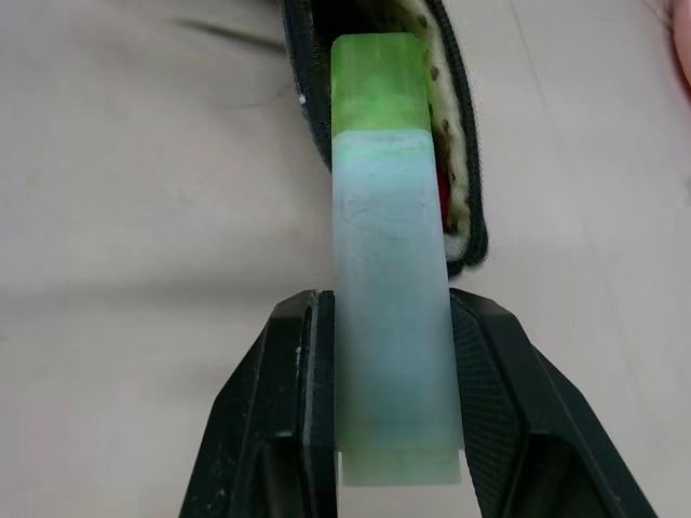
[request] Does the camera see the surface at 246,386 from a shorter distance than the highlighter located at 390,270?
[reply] Yes.
